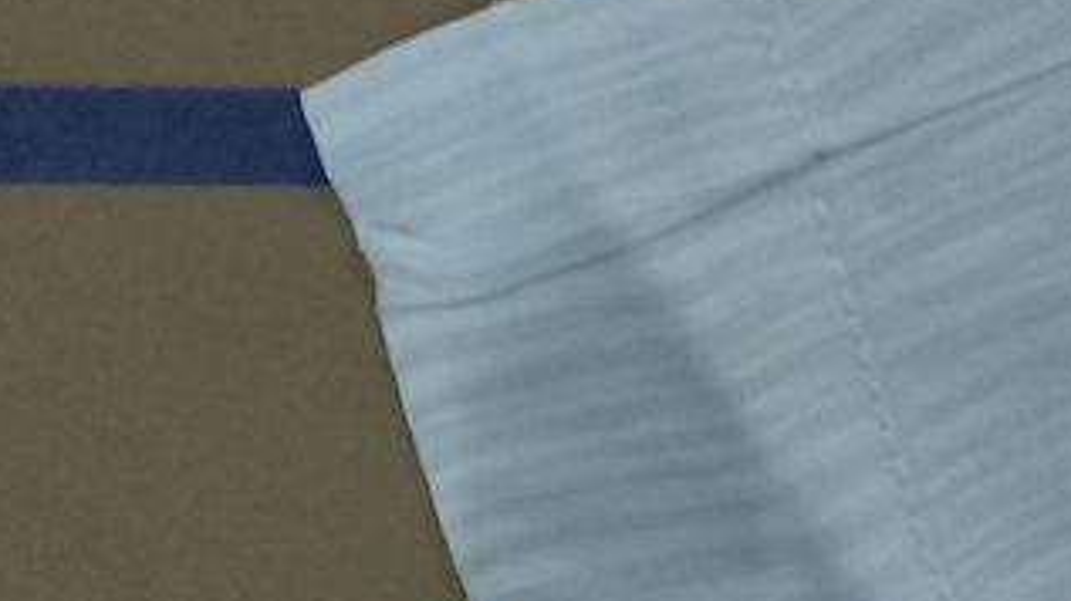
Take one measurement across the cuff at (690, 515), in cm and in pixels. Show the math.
Real size ≈ 4.5 cm
Opposite edges: (466, 587), (884, 453)
Apparent size = √((884 - 466)² + (587 - 453)²) = 439 px
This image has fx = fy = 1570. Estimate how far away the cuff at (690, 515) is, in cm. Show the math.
Distance from the camera = focal length × real size / apparent size = 1570 × 4.5 / 439 = 16.1 cm
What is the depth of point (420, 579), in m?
0.160
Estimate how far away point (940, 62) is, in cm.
16.2
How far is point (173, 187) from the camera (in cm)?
15.8
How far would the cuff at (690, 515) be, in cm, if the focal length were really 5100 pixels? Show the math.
Distance from the camera = focal length × real size / apparent size = 5100 × 4.5 / 439 = 52.3 cm
